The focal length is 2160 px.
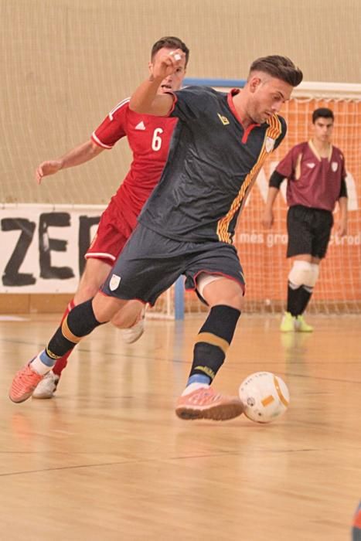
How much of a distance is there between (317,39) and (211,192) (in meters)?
16.4

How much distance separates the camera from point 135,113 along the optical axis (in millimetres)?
10450

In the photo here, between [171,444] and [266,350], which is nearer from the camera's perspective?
[171,444]

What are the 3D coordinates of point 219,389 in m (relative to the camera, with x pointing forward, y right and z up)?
(10.15, 0.18, -0.56)

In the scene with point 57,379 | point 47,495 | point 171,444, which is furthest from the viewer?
point 57,379

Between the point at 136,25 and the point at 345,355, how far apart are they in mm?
10150

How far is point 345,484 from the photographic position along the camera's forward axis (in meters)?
5.98

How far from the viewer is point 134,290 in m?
8.52

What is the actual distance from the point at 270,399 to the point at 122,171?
14987mm

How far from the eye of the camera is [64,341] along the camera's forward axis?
29.6 feet

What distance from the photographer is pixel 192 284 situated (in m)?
8.50

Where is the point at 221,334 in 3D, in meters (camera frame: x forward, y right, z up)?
(8.09, 0.15, -0.24)

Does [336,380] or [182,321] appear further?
[182,321]

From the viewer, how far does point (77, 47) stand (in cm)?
2278

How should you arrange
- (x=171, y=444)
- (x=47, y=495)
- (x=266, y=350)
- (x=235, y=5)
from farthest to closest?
(x=235, y=5)
(x=266, y=350)
(x=171, y=444)
(x=47, y=495)

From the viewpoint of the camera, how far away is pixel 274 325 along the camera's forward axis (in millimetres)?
19348

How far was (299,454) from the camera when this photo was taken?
22.8ft

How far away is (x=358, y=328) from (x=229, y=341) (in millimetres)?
10851

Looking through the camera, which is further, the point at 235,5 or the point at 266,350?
the point at 235,5

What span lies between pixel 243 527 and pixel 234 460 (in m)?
1.78

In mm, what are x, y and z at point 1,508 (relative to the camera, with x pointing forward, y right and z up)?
(5250, -435, -578)

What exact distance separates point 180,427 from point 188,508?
274cm

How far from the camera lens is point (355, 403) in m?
9.36
